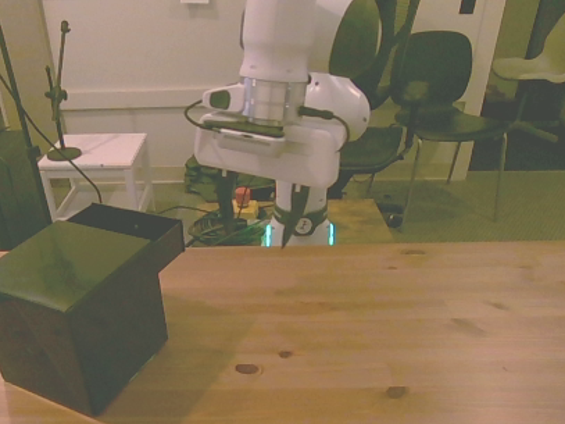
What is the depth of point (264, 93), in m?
0.656
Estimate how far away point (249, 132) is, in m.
0.712
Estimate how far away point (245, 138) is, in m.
0.720
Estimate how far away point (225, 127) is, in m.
0.724
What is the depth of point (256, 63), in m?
0.650
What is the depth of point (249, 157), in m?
0.725
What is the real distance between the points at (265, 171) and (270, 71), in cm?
12.7
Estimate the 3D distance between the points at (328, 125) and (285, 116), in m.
0.055
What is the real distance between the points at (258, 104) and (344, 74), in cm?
14.5
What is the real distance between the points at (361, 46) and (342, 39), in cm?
2.6
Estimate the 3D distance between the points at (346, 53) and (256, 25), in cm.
13.5
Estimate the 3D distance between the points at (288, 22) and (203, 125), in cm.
17.3
